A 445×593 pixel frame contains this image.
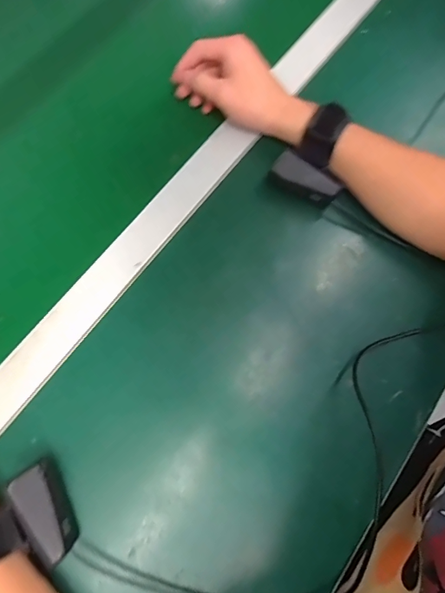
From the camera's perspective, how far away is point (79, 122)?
0.62 metres

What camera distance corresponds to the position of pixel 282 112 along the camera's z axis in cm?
41.1

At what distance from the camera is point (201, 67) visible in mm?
431

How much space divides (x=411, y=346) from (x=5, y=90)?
623mm

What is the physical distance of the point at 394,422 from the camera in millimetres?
387

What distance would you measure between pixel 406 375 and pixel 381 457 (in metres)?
0.08

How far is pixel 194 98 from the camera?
456mm

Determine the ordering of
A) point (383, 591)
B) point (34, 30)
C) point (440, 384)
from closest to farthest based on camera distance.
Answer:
point (383, 591) → point (440, 384) → point (34, 30)

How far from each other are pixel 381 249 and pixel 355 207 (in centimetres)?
5.1

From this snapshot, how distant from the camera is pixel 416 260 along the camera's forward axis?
426 millimetres

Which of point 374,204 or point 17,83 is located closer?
point 374,204

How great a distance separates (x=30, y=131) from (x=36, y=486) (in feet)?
1.65

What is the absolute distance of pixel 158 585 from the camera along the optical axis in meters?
0.34

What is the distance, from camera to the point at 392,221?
1.384 feet

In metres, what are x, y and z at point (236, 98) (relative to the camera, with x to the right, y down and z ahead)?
(0.014, -0.198, 0.421)

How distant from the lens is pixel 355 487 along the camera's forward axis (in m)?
0.37

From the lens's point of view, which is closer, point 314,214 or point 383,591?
point 383,591

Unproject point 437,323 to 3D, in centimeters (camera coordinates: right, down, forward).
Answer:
(21.0, 2.5, 41.3)

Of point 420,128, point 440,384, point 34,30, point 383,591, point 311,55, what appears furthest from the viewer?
point 311,55

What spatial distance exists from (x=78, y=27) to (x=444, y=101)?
0.48 metres

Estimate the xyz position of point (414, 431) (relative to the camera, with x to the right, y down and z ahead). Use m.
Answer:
(0.175, 0.123, 0.388)

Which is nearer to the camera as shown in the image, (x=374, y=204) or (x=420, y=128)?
(x=374, y=204)

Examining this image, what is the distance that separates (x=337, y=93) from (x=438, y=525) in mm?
519
